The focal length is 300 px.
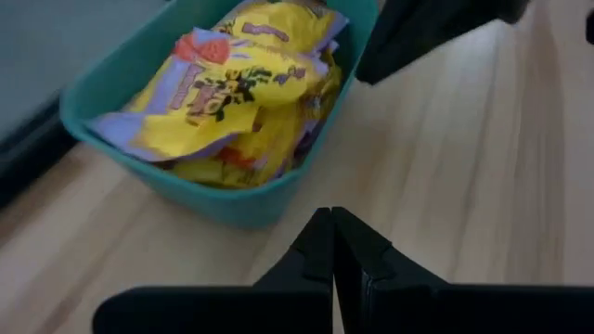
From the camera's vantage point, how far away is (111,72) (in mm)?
147

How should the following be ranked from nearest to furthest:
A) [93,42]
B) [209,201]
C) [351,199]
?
1. [209,201]
2. [351,199]
3. [93,42]

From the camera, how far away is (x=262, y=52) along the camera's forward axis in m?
0.137

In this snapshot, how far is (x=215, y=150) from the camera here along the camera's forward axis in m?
0.128

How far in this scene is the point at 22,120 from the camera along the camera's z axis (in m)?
0.165

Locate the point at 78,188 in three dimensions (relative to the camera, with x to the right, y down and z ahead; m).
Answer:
(-0.121, 0.010, 0.163)

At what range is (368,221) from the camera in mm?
161

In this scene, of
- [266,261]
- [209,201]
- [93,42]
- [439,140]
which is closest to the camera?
[209,201]

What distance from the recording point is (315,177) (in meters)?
0.173

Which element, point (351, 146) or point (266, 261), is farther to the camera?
point (351, 146)

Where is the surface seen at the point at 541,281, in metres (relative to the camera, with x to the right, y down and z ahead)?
(0.120, 0.055, 0.147)

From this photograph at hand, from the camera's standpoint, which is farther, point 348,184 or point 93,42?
point 93,42

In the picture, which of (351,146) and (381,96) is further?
(381,96)

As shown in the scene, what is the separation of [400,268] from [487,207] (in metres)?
0.135

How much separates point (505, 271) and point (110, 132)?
19.6cm

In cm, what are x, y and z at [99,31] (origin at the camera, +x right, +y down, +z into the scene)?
(-15.6, -10.9, 23.2)

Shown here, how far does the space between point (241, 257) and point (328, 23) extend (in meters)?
0.142

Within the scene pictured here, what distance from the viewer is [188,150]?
0.398ft

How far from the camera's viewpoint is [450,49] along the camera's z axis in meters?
0.243

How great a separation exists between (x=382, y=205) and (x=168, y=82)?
12.4 cm

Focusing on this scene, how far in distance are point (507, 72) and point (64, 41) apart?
0.338m

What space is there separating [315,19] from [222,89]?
0.266ft

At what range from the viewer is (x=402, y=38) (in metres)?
0.147
